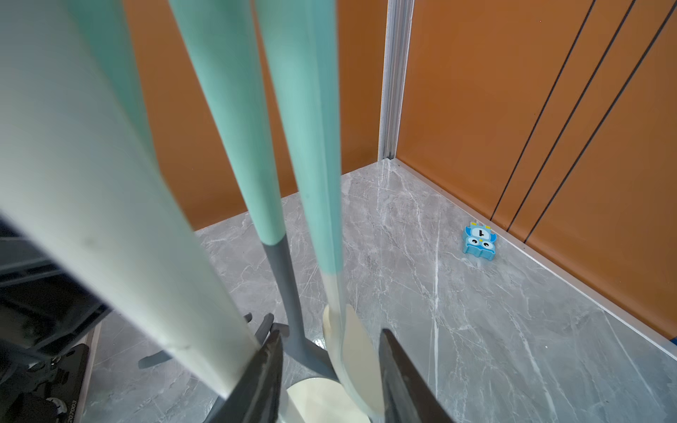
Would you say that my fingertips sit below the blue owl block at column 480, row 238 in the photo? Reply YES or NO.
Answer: YES
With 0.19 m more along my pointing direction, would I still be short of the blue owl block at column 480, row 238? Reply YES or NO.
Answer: YES
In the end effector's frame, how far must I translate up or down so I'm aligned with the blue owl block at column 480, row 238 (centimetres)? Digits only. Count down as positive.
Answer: 16.2
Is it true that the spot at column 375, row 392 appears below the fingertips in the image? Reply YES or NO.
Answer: YES
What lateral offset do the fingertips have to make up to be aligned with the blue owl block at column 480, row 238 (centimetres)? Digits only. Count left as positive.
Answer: -27.9
